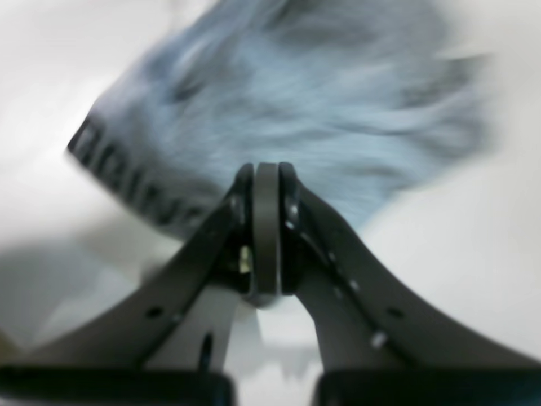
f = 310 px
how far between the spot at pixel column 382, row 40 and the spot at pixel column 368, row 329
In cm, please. 21.7
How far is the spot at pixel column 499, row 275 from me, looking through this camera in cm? 20.8
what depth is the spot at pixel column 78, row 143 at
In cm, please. 21.1
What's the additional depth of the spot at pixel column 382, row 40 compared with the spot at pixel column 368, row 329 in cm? 15.6
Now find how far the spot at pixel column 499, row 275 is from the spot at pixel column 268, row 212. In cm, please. 20.5
